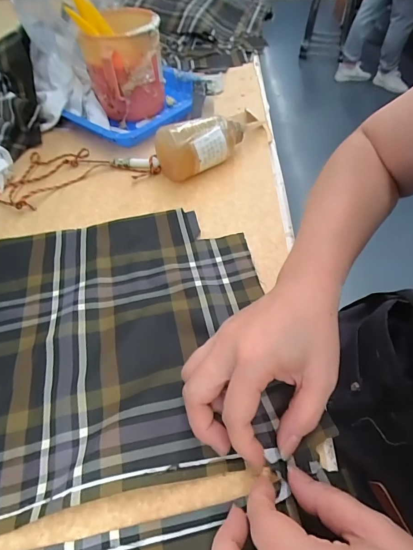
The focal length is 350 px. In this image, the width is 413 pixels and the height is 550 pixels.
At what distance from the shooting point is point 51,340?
30.5cm

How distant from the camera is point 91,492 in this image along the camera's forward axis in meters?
0.22

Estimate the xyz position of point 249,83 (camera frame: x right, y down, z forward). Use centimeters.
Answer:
(7.9, -35.3, 62.9)

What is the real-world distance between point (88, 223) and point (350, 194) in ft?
0.94

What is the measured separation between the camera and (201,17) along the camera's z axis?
2.338ft

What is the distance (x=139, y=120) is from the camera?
544 mm

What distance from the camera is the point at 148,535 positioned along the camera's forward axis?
218 millimetres

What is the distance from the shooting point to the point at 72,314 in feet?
1.05

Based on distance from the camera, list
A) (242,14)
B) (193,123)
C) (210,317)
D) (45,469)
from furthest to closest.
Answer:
(242,14), (193,123), (210,317), (45,469)

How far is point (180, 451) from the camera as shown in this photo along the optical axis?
244 mm

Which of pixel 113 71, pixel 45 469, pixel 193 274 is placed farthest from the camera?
pixel 113 71

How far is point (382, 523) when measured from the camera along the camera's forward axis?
182 millimetres

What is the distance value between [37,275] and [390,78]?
2582mm

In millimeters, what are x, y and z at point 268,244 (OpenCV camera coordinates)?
(66, -32, 368)

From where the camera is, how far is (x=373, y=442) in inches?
11.79

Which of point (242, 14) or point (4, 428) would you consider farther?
point (242, 14)

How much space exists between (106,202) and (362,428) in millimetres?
370

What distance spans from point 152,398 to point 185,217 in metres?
0.21

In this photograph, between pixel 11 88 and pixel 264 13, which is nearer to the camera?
pixel 11 88

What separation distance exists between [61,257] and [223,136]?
0.24m

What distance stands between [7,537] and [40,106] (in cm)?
51.8

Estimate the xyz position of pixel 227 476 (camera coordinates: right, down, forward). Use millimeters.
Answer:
(14, 134, 235)

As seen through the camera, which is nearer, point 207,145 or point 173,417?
point 173,417
